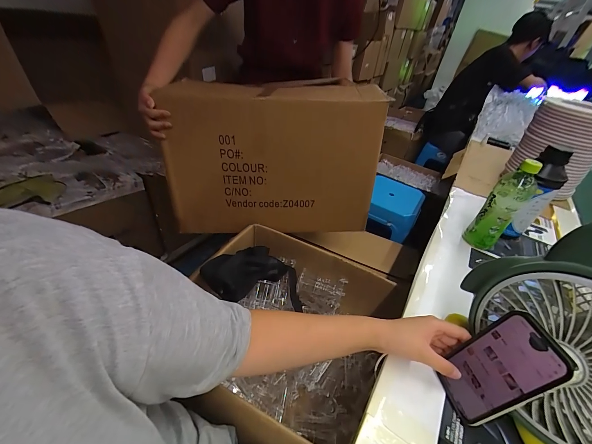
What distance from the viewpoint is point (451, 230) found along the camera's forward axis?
634mm

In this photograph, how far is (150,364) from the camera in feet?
0.76

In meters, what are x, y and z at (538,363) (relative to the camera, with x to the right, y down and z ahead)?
(0.255, 0.149, 0.280)

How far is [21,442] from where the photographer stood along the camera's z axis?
0.14 metres

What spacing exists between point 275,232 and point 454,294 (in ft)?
1.50

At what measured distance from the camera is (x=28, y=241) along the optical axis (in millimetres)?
156

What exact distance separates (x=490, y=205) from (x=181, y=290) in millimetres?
604

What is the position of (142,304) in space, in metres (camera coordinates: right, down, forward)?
(-0.124, 0.066, 0.216)

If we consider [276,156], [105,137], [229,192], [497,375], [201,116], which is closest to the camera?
[497,375]

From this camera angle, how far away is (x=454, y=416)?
13.44 inches

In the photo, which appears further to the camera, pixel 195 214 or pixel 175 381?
pixel 195 214

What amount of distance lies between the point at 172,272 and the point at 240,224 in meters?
0.56

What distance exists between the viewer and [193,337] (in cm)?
27.9

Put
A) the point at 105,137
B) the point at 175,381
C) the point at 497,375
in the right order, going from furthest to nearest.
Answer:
the point at 105,137 > the point at 497,375 > the point at 175,381

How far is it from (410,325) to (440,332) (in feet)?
0.12

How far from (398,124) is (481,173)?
1299 mm

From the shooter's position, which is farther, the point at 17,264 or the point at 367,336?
the point at 367,336

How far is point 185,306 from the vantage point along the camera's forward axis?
280mm

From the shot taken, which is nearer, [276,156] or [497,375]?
[497,375]

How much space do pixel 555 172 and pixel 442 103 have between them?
132.5cm

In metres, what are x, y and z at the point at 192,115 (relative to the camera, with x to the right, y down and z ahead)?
(-0.278, -0.286, 0.717)

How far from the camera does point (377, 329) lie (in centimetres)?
36.8

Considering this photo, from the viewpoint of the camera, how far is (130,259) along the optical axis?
22.2 cm
